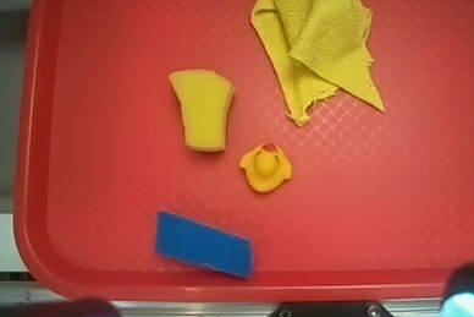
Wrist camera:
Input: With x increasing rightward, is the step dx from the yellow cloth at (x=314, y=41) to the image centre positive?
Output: no
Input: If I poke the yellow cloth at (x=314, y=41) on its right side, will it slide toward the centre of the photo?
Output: yes
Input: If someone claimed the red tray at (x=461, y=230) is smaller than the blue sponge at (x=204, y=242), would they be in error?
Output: yes
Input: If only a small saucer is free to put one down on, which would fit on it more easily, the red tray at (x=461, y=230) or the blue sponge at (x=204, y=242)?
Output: the blue sponge
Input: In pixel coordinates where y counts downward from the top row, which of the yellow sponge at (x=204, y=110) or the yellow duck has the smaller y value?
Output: the yellow sponge
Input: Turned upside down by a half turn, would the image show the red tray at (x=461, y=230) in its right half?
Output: no
